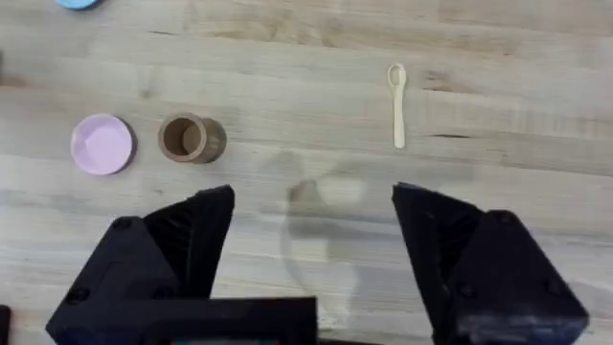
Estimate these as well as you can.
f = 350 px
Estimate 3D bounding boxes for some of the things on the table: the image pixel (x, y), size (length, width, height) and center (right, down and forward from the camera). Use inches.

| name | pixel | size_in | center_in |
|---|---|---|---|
| brown wooden cup | [186, 137] | [2.7, 2.3, 2.3] | [-5.4, -1.5, 17.1] |

